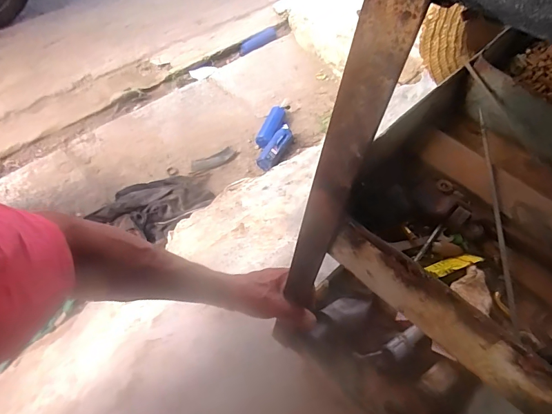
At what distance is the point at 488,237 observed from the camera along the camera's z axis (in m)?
0.437

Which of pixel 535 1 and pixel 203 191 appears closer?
pixel 535 1

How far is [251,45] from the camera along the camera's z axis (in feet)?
6.080

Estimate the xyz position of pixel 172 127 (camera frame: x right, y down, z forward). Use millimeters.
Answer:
(-394, -305, 1491)

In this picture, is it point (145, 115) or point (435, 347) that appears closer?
point (435, 347)

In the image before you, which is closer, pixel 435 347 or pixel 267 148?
pixel 435 347

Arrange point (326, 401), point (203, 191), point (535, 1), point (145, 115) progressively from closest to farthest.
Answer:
point (535, 1) < point (326, 401) < point (203, 191) < point (145, 115)

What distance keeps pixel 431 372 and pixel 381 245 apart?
0.450m

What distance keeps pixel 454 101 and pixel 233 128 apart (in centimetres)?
109.2

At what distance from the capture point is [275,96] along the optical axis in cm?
165.7

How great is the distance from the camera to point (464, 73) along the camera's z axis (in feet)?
1.755

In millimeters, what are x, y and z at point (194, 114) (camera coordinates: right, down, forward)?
(-331, -375, 1578)

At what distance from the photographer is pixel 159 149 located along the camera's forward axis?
56.42 inches

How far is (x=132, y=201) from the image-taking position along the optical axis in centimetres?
123.7

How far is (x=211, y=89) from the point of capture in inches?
65.49

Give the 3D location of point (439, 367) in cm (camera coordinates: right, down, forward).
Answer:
(28.6, 27.9, 68.4)

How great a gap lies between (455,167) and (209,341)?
58.8 cm

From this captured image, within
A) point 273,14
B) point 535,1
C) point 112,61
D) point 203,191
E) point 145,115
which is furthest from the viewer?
point 273,14

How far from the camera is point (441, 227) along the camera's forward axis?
441 millimetres

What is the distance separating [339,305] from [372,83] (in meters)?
0.541

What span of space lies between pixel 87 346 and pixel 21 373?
0.154 m

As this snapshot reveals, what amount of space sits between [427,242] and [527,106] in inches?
9.31

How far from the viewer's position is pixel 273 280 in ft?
1.835
